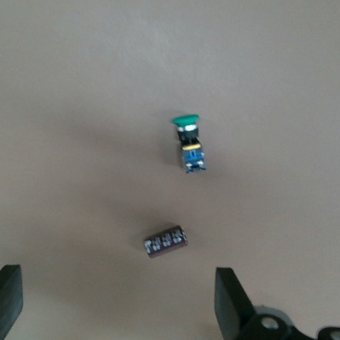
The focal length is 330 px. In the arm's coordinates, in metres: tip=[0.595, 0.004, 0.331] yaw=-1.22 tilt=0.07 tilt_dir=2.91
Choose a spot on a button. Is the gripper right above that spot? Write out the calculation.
Button: pixel (189, 142)
Where the gripper would land: (142, 156)
Error right in the picture ≈ 0.066 m
Error up in the picture ≈ 0.024 m
Picture right, in the arm's axes = (cos(yaw), sin(yaw)) = (cos(-1.22), sin(-1.22)) = (0.344, -0.939)
Picture up, in the arm's axes = (-sin(yaw), cos(yaw)) = (0.939, 0.344)
Move = error right × picture right + error up × picture up = 0.066 × (0.344, -0.939) + 0.024 × (0.939, 0.344) = (0.045, -0.054) m
Target = tip + move = (0.595, 0.004) + (0.045, -0.054) = (0.640, -0.050) m
Length of the move = √(0.045² + (-0.054)²) = 0.070 m
Lined up (within 0.02 m)? 0.070 ≥ 0.02, so no
